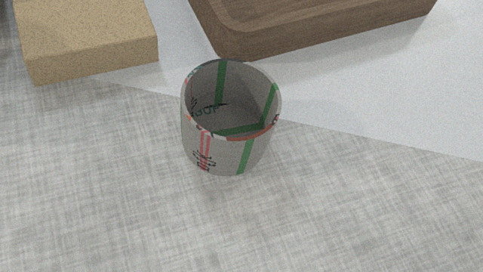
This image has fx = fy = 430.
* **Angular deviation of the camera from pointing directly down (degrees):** 32
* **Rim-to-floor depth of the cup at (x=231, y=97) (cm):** 4.2
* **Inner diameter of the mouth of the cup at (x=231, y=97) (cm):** 5.2
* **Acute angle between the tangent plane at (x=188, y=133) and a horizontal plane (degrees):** 89
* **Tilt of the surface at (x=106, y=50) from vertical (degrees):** 0
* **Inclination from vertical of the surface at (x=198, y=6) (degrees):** 0
